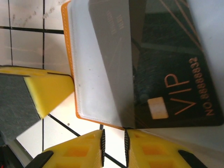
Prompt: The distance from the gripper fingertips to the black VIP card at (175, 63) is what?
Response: approximately 0.060 metres

